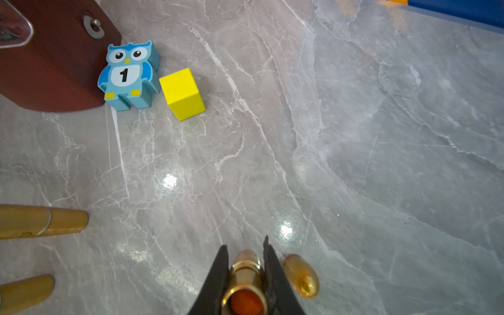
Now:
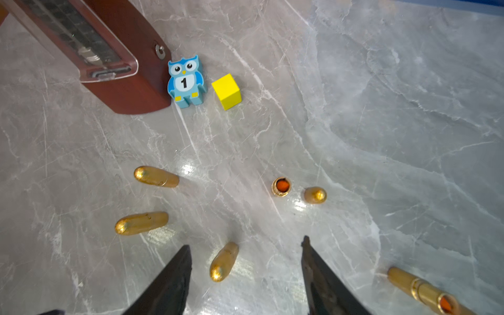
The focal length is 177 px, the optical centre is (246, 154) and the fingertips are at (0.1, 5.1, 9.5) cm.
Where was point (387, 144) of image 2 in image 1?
[408, 195]
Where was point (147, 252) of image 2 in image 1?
out of view
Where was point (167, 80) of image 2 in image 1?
[101, 68]
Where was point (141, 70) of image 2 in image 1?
[42, 42]
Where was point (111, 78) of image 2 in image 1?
out of view
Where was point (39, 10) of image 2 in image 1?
out of view
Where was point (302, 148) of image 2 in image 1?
[285, 189]
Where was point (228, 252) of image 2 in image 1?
out of view
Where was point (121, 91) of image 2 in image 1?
[6, 70]
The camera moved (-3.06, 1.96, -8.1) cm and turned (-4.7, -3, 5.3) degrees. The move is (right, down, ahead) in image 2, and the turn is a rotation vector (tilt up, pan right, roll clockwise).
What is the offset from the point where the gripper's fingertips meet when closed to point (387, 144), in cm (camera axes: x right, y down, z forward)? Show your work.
Same point in image 1: (408, 195)
Lens distortion: small
Corrected for the turn = (408, 195) rotated by (4.7, 3, -5.3) degrees = (426, 166)
Parallax in x = 426 - 387 = 39 px
Pixels from centre = 426 - 246 = 180 px
Depth = (focal length · move right - pixels from centre · move ahead) / parallax = (177 · (-3.06) - 180 · (-8.1)) / 39 = (-541.62 - (-1458)) / 39 = 916.38 / 39 = 23.5 cm
Right of the camera = (x - centre x) · depth / focal length = (387 - 246) · 23.5 / 177 = 18.7 cm
Down from the camera = (y - centre y) · depth / focal length = (144 - 154) · 23.5 / 177 = -1.3 cm
Offset = (right, down, depth) - fingertips = (18.7, -1.3, 23.5) - (0.1, 5.1, 9.5) = (18.6, -6.4, 14.0) cm
Between the fingers? no
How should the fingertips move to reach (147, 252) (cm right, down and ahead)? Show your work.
Same point in image 1: out of view, so can't triangulate
Depth by eye ≈ 22.7 cm
Right of the camera ≈ -12.7 cm
Down from the camera ≈ 11.9 cm
Offset = (right, down, depth) - fingertips = (-12.7, 11.9, 22.7) - (0.1, 5.1, 9.5) = (-12.8, 6.8, 13.2) cm
Between the fingers? no
